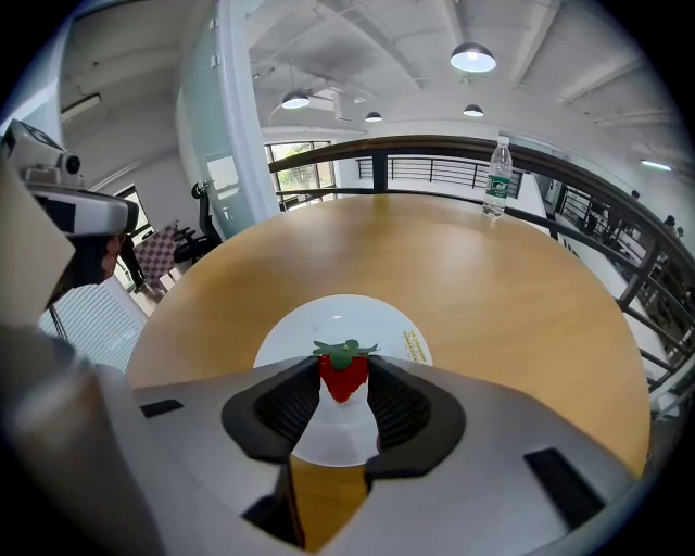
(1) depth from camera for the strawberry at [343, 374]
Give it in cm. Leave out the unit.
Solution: 9.8
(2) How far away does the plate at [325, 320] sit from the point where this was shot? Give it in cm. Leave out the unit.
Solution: 16.6
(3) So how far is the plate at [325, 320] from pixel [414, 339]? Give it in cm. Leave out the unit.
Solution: 8.9
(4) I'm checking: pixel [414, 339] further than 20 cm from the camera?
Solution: No.
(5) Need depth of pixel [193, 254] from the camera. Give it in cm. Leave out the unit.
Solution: 159.3
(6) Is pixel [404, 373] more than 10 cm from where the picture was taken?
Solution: No.
